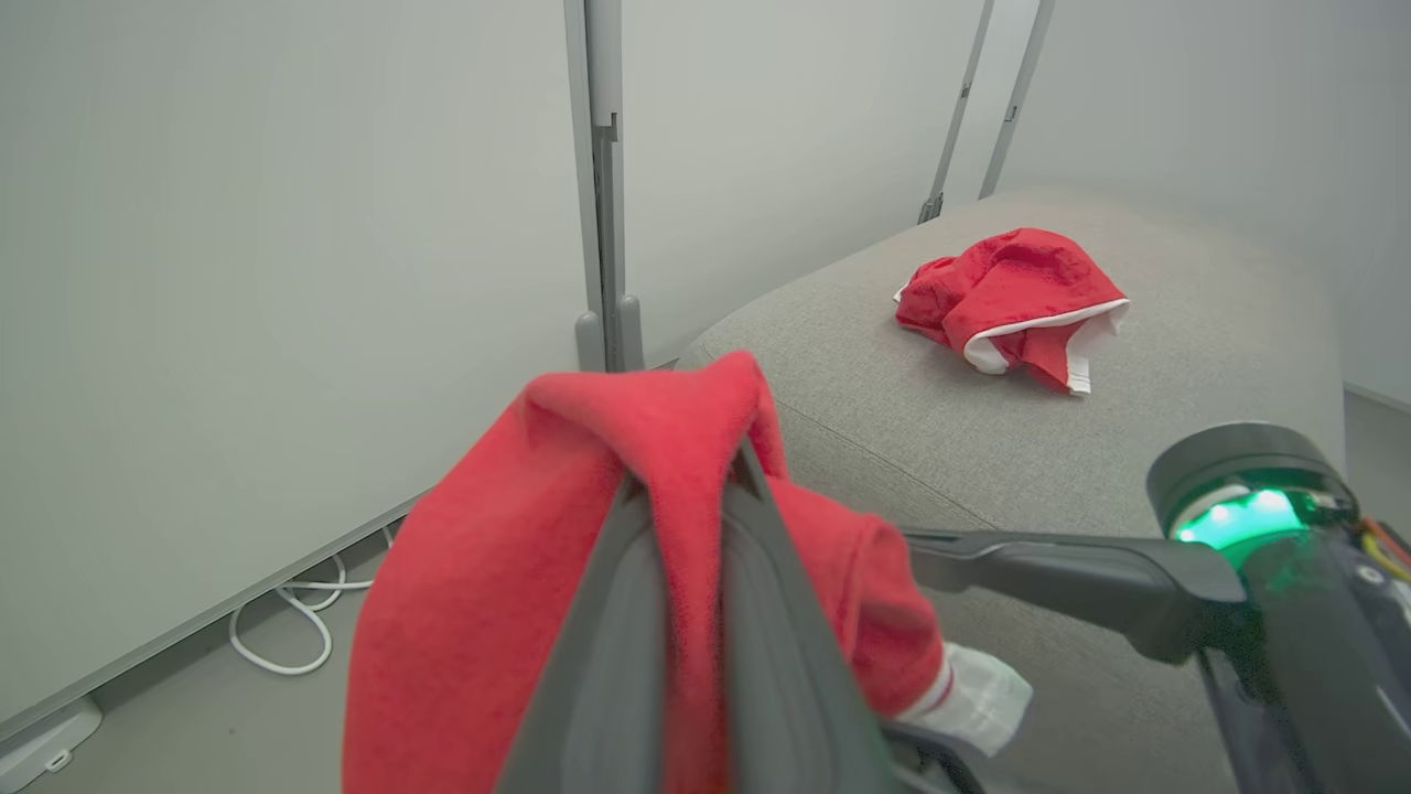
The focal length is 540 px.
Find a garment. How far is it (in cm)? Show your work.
Pixel: (1016, 301)
Opposite edges: (930, 261), (1102, 340)
Size in pixels = sqrt((1102 - 930)^2 + (340 - 261)^2) = 189 px
Real size: about 15.4 cm
Depth = focal length * real size / size in pixels = 540 * 15.4 / 189 = 44.0 cm
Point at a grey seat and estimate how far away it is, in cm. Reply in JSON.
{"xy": [948, 448], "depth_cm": 41.1}
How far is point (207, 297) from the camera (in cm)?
45.2
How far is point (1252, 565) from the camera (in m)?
0.12
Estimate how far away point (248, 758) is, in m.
0.51
